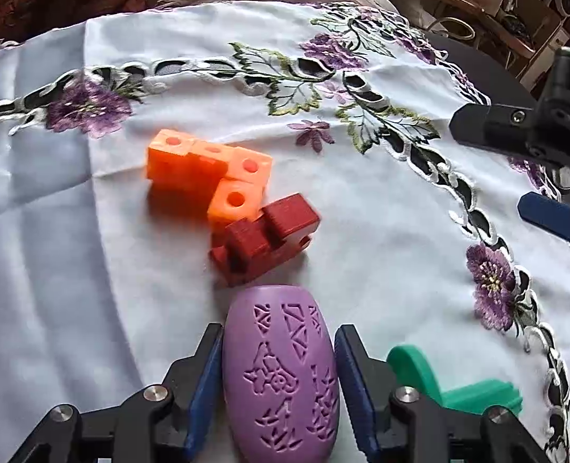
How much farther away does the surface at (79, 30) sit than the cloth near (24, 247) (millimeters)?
87
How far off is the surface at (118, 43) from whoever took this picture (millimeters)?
203
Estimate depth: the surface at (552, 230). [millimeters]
133
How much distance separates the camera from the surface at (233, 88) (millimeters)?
203
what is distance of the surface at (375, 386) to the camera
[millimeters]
78
